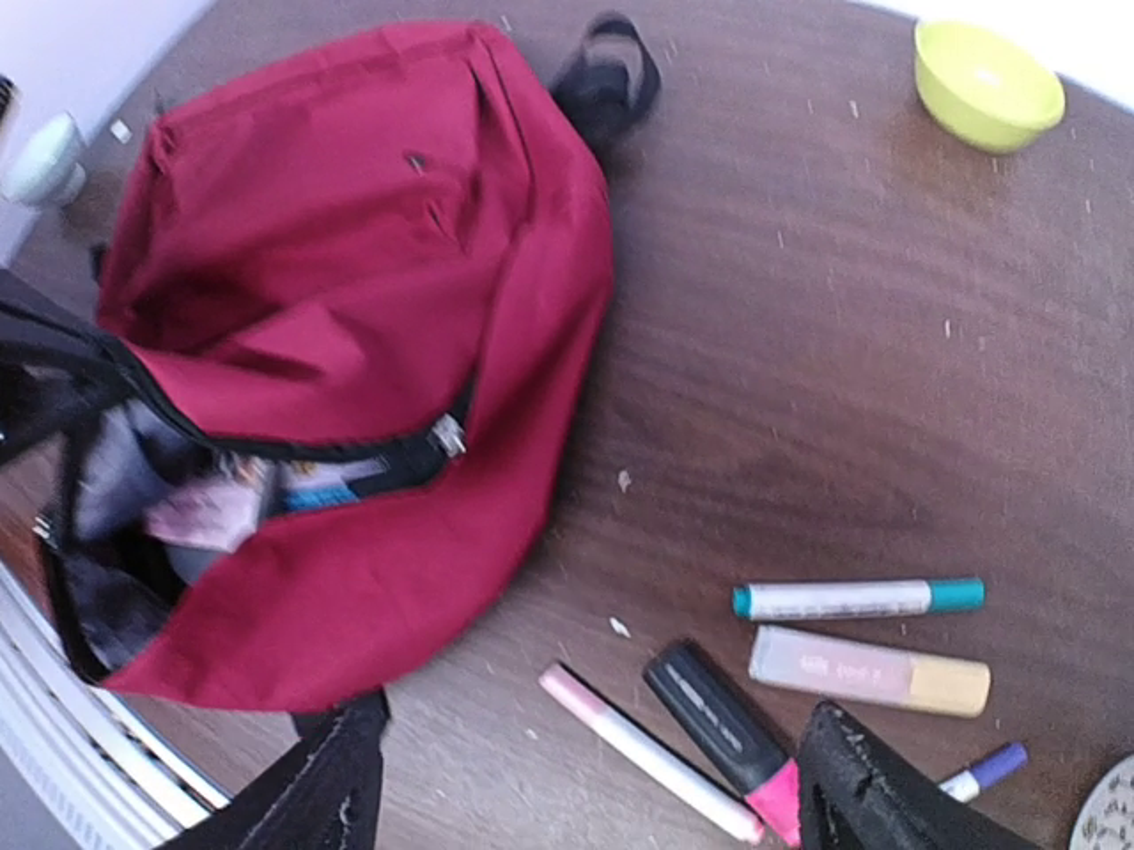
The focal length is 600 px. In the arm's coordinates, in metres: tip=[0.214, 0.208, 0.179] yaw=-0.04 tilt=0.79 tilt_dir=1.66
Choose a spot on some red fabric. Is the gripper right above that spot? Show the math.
Red fabric: pixel (364, 229)
Spot straight below the gripper: (635, 681)
Error right in the image: about -0.130 m
Error up in the image: about 0.223 m
Image right, in the arm's axes = (cos(yaw), sin(yaw)) = (cos(-0.04), sin(-0.04)) = (0.999, -0.040)
Image up, in the arm's axes = (-sin(yaw), cos(yaw)) = (0.040, 0.999)
Move = error right * image right + error up * image up = -0.130 * (0.999, -0.040) + 0.223 * (0.040, 0.999) = (-0.121, 0.228) m
Target = tip + move = (0.214, 0.208) + (-0.121, 0.228) = (0.093, 0.436) m
Distance to move = sqrt((-0.121)^2 + 0.228^2) = 0.258 m
Lined up (within 0.02 m)? 0.258 >= 0.02, so no
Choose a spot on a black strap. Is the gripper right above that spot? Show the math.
Black strap: pixel (592, 92)
Spot straight below the gripper: (635, 681)
Error right in the image: about -0.004 m
Error up in the image: about 0.301 m
Image right, in the arm's axes = (cos(yaw), sin(yaw)) = (cos(-0.04), sin(-0.04)) = (0.999, -0.040)
Image up, in the arm's axes = (-sin(yaw), cos(yaw)) = (0.040, 0.999)
Move = error right * image right + error up * image up = -0.004 * (0.999, -0.040) + 0.301 * (0.040, 0.999) = (0.008, 0.301) m
Target = tip + move = (0.214, 0.208) + (0.008, 0.301) = (0.222, 0.509) m
Distance to move = sqrt(0.008^2 + 0.301^2) = 0.301 m
Lined up (within 0.02 m)? 0.301 >= 0.02, so no
